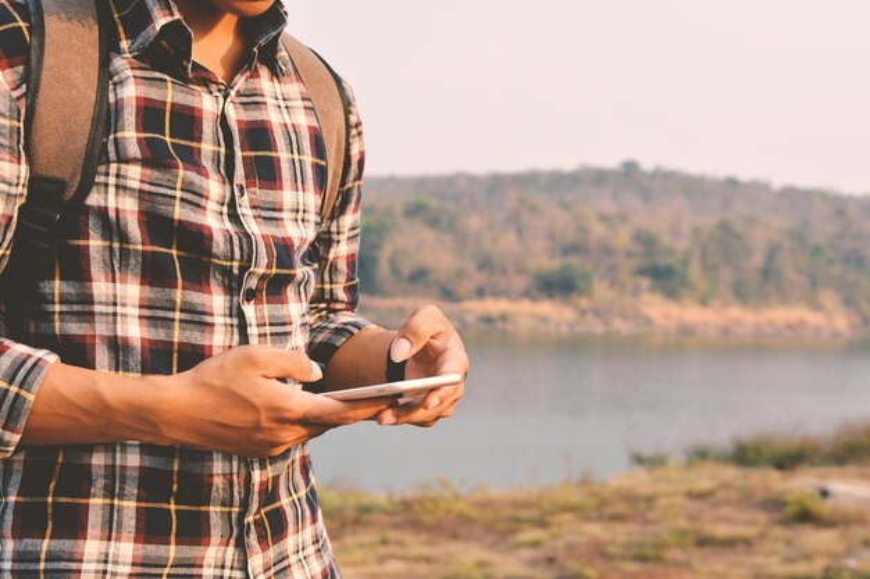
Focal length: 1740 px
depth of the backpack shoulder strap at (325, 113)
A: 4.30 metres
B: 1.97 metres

B

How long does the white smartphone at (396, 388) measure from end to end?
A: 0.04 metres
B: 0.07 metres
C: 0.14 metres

C

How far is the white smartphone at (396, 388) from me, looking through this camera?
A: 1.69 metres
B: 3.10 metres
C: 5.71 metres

A

